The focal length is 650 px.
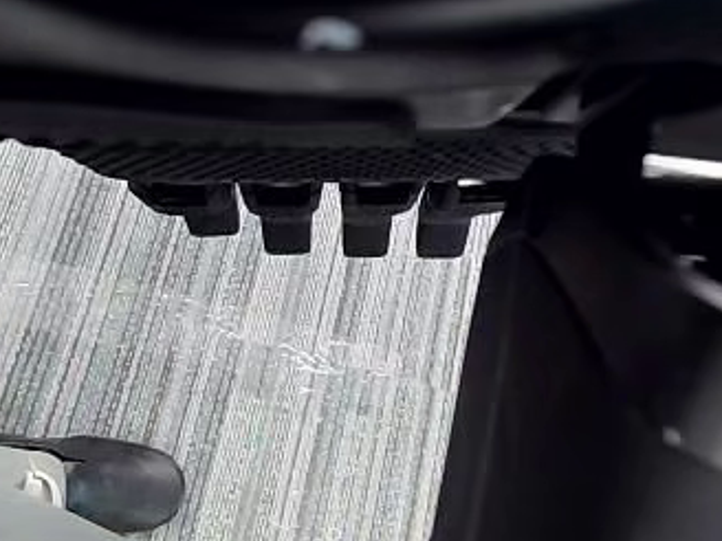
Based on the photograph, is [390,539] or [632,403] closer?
[632,403]

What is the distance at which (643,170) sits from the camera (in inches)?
1.96

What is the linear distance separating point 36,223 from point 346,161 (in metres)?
0.540

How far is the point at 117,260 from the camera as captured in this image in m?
0.556

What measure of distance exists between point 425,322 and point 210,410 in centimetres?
21.6

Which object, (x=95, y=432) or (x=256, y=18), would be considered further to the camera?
(x=95, y=432)

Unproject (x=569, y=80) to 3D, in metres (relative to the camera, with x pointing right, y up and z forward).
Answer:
(0.016, 0.015, 0.051)

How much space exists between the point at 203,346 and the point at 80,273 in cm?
12.1

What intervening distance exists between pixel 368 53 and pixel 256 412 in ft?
1.825

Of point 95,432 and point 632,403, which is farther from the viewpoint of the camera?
point 95,432

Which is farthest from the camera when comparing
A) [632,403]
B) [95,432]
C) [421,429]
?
[421,429]

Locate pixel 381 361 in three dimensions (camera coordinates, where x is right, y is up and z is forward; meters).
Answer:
(0.019, -0.086, 0.615)

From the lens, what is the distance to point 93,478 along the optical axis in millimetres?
475

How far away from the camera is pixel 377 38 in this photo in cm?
4.8

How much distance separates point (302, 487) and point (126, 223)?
280 mm

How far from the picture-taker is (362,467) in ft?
1.975

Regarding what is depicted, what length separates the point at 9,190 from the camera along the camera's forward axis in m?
0.540

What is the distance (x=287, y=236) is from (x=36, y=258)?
47.2 centimetres

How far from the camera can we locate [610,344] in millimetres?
46

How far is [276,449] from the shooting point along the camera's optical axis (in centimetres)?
58.1

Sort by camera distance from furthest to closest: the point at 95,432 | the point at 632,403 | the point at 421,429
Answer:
the point at 421,429 > the point at 95,432 > the point at 632,403

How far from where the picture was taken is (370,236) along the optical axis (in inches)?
5.84

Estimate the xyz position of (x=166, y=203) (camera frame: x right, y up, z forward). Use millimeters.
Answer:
(-33, 11, 111)
